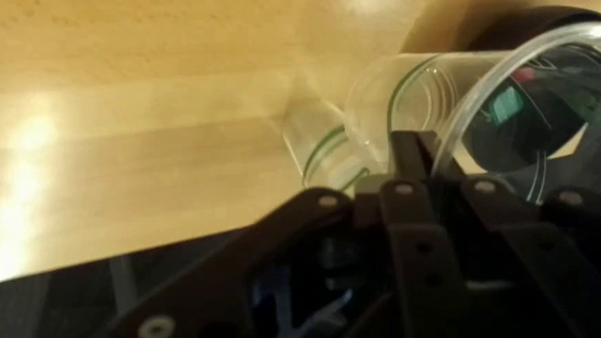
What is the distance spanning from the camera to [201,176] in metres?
0.409

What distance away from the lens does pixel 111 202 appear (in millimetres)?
394

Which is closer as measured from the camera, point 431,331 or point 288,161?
point 431,331

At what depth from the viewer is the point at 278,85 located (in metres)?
0.386

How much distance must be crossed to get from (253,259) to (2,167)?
0.312 metres

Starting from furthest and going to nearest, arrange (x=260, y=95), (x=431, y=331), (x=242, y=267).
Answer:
(x=260, y=95) > (x=242, y=267) > (x=431, y=331)

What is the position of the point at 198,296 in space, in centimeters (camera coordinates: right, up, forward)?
(-1.8, -2.3, 9.2)

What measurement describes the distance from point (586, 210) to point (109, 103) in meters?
0.311

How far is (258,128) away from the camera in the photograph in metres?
0.402

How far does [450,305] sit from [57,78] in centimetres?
31.6

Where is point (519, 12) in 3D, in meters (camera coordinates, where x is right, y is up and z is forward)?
(0.192, 0.138, 0.427)

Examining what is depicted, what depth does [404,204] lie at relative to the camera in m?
0.119

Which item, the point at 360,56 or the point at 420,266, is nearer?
the point at 420,266

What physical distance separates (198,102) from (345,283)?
27.1 centimetres

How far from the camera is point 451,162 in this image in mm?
143

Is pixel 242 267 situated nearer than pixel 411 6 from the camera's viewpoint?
Yes

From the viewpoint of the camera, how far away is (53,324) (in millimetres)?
1407

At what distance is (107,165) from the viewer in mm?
375

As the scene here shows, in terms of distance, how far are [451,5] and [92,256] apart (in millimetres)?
352

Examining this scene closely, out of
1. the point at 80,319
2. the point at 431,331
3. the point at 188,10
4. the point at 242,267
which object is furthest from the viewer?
the point at 80,319

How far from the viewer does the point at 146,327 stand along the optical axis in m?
0.086

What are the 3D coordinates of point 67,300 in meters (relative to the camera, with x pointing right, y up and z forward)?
(-0.602, -0.339, 1.377)

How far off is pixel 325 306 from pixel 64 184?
30.5cm
